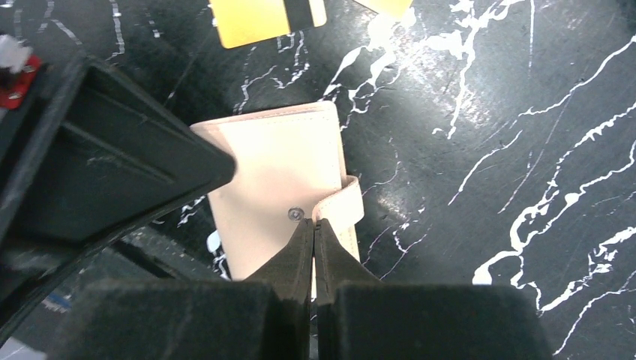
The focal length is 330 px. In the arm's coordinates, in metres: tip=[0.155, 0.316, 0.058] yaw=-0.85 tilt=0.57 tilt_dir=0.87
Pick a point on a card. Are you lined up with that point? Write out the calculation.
Card: pixel (253, 20)
Where the gripper would land: (317, 208)
Gap right in the image ≈ -0.034 m
Gap up in the image ≈ 0.092 m
Image right, in the arm's axes = (cos(yaw), sin(yaw)) = (cos(-0.85), sin(-0.85)) = (0.660, -0.751)
Image up, in the arm's axes = (-sin(yaw), cos(yaw)) = (0.751, 0.660)
Move = gap right × image right + gap up × image up = -0.034 × (0.660, -0.751) + 0.092 × (0.751, 0.660) = (0.047, 0.086) m
New position = tip + move = (0.155, 0.316) + (0.047, 0.086) = (0.202, 0.402) m
Length of the move = √(0.047² + 0.086²) = 0.098 m
Lined up (within 0.02 m)? 0.098 ≥ 0.02, so no
